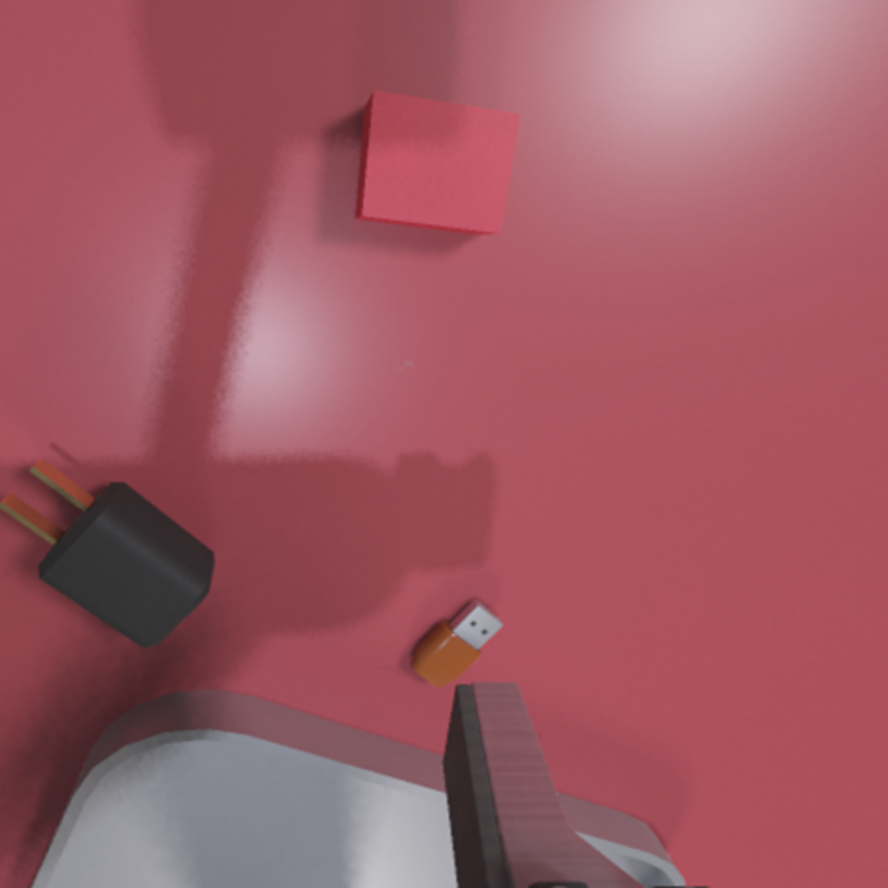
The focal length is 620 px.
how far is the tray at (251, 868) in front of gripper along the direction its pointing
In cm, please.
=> 4.6 centimetres.
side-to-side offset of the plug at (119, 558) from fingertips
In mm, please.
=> 26 millimetres to the left.
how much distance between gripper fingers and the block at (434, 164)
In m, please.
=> 0.127 metres.
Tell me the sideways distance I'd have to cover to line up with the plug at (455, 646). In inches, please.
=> 2.5 inches to the right.
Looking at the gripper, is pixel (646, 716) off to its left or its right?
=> Right.
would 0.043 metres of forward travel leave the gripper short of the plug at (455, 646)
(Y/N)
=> Y.
